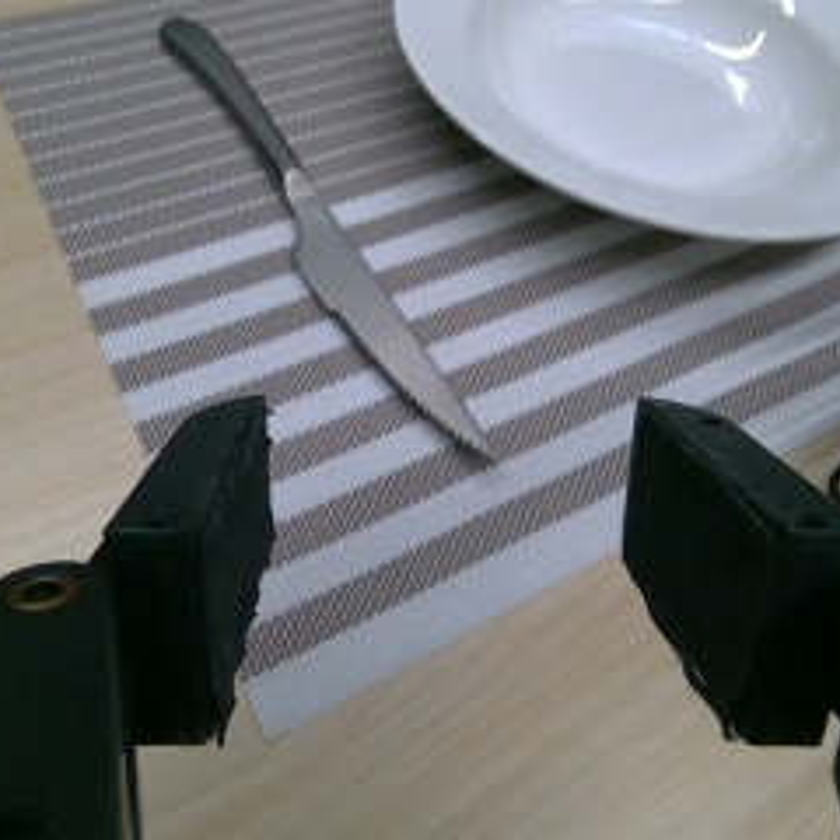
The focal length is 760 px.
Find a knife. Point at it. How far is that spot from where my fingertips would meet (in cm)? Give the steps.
Where the fingertips would meet: pixel (457, 463), depth: about 11.2 cm
Knife: pixel (337, 264), depth: about 25.1 cm
Forward = object depth - fingertip depth = 25.1 - 11.2 = 13.9 cm
Right of the fingertips: about -2.6 cm
Down from the fingertips: about -5.8 cm
Distance = sqrt(forward^2 + right^2 + down^2) = sqrt(13.9^2 + (-2.6)^2 + (-5.8)^2) = 15.3 cm
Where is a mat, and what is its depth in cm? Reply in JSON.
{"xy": [225, 225], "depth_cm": 25.7}
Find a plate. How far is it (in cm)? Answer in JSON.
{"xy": [677, 106], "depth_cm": 30.8}
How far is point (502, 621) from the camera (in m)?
0.20
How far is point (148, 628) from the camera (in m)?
0.07
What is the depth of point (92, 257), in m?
0.24
